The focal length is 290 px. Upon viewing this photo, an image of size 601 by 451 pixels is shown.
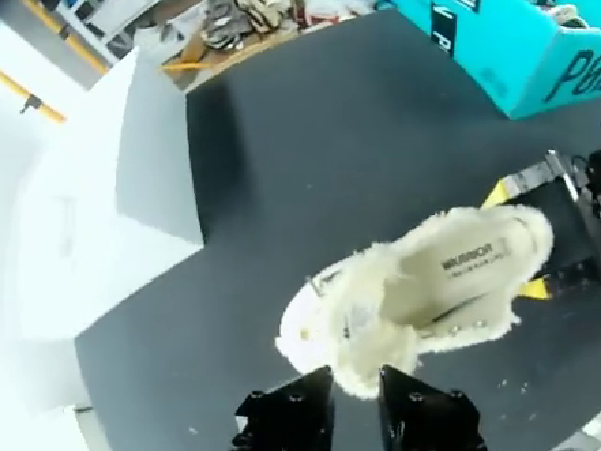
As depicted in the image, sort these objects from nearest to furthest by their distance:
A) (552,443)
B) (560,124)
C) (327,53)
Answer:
(552,443)
(560,124)
(327,53)

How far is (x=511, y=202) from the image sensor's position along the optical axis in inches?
9.59

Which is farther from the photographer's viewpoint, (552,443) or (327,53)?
(327,53)

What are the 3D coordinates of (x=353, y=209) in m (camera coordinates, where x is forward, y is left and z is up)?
(0.294, -0.054, 0.017)

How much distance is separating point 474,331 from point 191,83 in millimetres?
2030

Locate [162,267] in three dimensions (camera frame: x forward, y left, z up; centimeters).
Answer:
(32.9, 17.4, -4.6)

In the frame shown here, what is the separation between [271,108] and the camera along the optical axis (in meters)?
0.369

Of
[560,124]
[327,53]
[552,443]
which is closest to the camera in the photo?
[552,443]

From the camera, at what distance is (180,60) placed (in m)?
1.657

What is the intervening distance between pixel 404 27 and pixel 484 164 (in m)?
0.269

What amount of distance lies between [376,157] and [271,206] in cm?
12.7

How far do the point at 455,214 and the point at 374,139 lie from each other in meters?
0.170

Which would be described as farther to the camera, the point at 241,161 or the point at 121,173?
the point at 241,161

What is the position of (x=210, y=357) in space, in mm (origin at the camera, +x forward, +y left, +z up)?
(295, 109, -145)

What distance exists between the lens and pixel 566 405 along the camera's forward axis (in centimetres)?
16.0

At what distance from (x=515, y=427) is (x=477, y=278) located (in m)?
0.172

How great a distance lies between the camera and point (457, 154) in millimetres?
277

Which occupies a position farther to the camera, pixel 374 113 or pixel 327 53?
pixel 327 53

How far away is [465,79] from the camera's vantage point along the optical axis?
0.991 ft

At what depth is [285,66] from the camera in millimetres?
390

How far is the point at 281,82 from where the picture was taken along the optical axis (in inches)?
14.98

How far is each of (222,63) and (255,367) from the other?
170.0 centimetres

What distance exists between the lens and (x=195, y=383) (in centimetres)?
29.2
